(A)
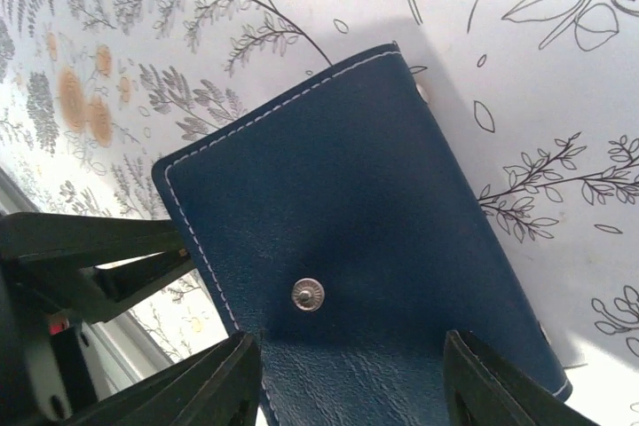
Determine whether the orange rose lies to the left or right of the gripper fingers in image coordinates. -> Left.
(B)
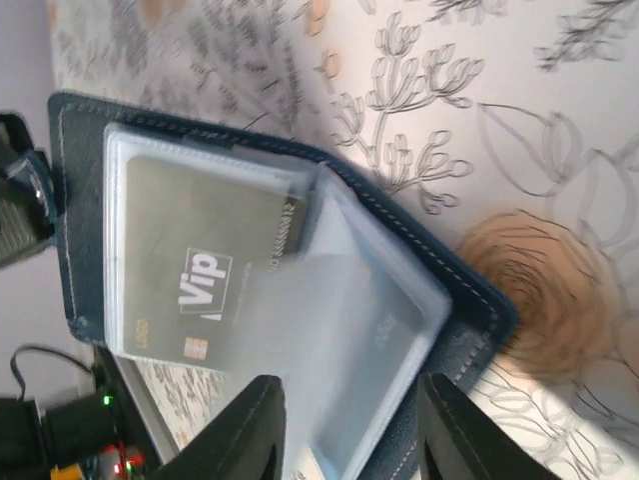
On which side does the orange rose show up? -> Right.
